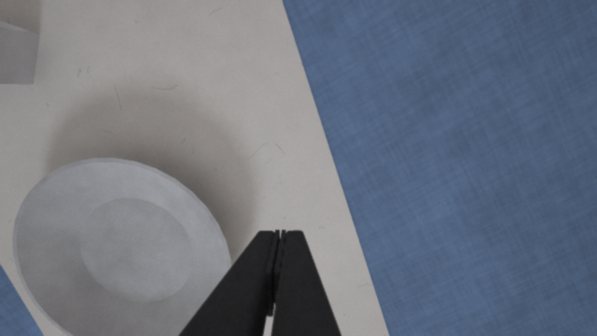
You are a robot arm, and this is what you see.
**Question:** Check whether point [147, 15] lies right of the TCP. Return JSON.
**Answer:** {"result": false}

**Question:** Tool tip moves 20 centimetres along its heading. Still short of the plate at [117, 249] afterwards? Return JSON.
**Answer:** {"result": false}

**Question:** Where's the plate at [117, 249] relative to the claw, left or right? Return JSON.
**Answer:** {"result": "left"}

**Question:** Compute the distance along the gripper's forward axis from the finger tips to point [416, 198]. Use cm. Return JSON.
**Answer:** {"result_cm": 11.0}

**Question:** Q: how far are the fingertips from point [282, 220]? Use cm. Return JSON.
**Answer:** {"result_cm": 11.7}

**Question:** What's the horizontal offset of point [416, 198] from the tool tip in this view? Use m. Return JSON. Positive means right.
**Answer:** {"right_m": 0.089}

